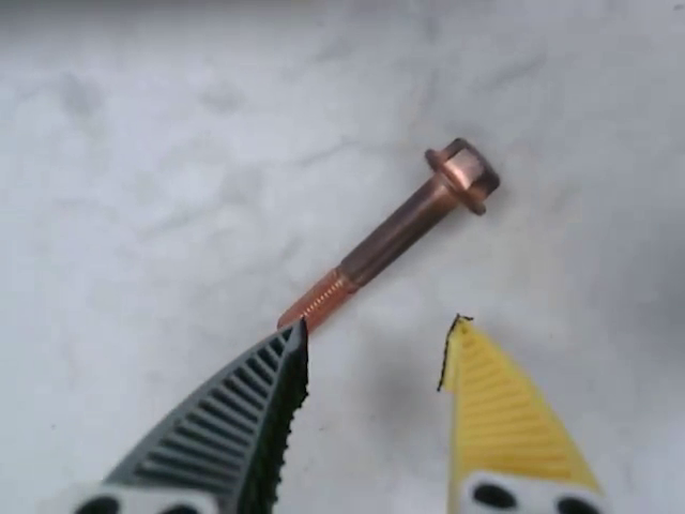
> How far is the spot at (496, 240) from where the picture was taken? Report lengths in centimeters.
13.6 cm.
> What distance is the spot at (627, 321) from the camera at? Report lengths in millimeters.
141 mm.
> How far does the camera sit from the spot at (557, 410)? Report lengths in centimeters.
15.4 cm.
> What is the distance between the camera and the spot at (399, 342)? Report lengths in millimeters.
151 mm.
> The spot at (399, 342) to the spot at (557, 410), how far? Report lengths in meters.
0.055 m.
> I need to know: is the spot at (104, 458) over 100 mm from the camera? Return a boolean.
True
